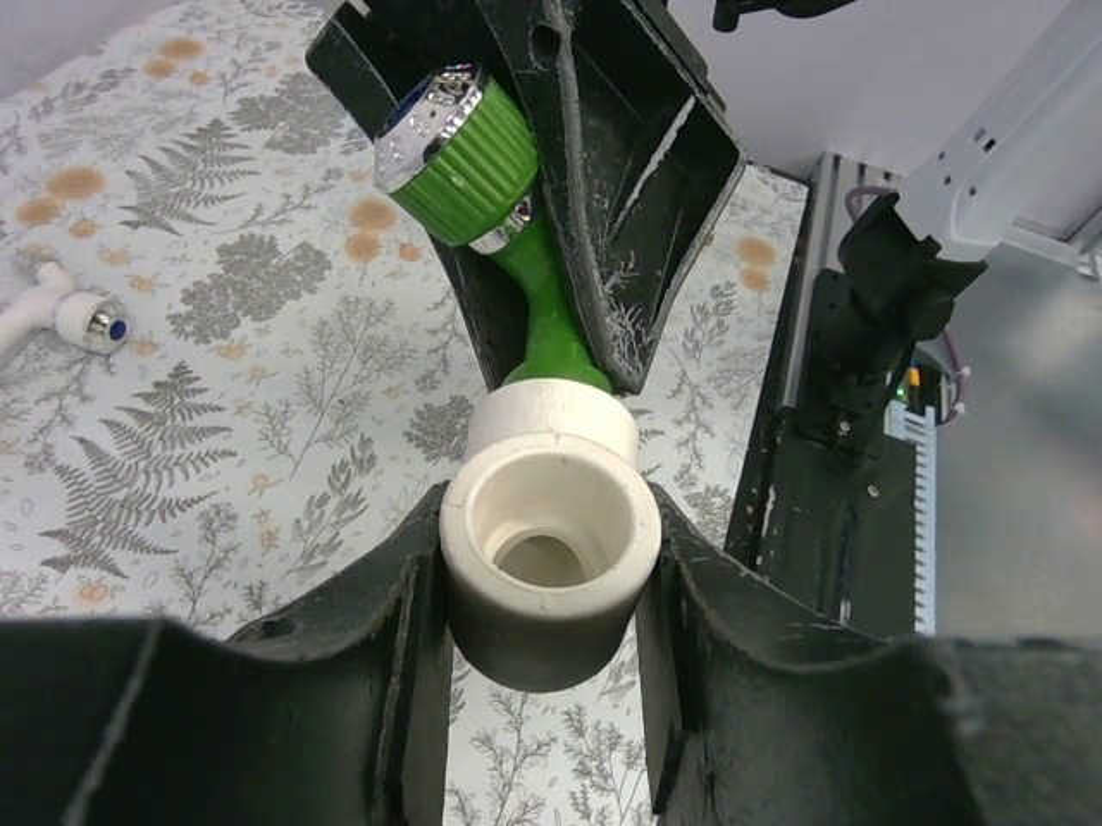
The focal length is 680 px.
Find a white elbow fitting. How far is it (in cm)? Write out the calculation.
Position in the image: (548, 551)
Edge pixels: (550, 379), (550, 690)
Size in pixels = 690 - 379 = 311 px
Actual size: about 5.8 cm
Depth = focal length * actual size / size in pixels = 680 * 5.8 / 311 = 12.7 cm
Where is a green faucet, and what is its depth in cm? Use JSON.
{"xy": [462, 172], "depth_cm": 15.6}
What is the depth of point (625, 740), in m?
0.39
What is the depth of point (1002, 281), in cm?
68.0
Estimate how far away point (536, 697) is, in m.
0.39
